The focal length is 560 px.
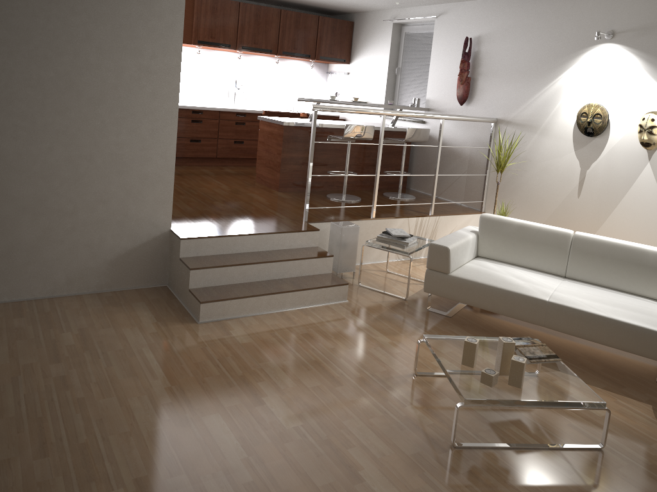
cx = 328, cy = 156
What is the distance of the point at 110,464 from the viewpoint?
7.76ft

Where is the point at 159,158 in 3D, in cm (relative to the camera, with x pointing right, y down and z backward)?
(-127, 2, -423)

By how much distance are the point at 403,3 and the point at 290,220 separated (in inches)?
138

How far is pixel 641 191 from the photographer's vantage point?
478 centimetres

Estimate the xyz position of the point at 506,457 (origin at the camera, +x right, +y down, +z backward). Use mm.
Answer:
(844, 1431, -2663)

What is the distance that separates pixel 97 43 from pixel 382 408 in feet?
9.78

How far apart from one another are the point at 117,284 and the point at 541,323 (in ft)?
10.0

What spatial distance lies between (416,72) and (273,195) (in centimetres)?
274

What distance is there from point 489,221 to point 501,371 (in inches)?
72.7

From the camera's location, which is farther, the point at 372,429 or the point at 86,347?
the point at 86,347

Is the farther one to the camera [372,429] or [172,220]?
[172,220]

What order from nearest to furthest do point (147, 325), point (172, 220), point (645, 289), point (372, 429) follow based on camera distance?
point (372, 429) < point (147, 325) < point (645, 289) < point (172, 220)

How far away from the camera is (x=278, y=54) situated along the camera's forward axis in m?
7.87

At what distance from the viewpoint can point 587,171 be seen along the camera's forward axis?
17.1 ft

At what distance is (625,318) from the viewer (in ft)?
11.7

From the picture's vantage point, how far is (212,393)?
2971 mm

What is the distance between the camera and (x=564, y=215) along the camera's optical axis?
5.40 meters

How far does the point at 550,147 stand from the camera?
5535mm

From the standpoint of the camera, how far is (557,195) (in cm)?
547

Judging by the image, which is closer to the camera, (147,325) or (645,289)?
(147,325)

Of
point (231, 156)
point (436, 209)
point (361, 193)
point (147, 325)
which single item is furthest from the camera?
point (231, 156)

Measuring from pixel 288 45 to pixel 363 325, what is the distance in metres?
4.88

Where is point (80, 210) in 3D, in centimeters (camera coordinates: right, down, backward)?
(-176, 39, -400)
